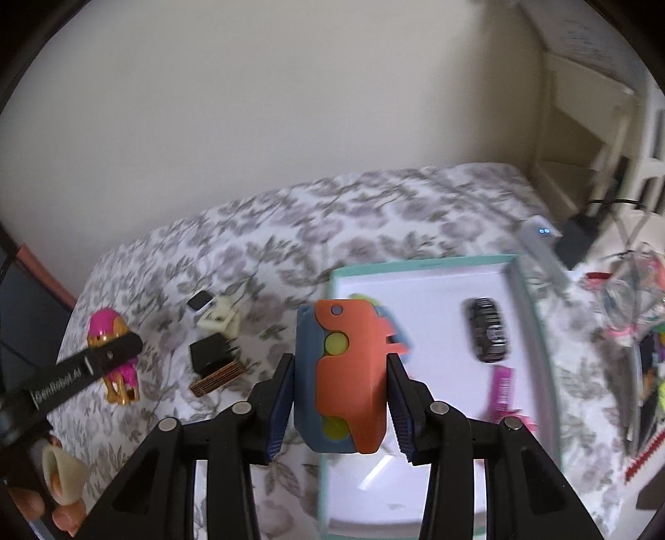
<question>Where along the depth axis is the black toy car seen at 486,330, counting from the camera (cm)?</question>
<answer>22.1 cm.</answer>
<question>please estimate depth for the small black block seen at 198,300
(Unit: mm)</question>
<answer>309 mm.</answer>
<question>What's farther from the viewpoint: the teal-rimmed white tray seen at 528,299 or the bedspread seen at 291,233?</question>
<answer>The bedspread.</answer>
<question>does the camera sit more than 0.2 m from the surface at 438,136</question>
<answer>Yes.</answer>
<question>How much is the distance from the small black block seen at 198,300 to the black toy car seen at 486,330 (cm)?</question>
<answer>34.7 cm.</answer>
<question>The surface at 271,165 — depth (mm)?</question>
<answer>450 mm.</answer>
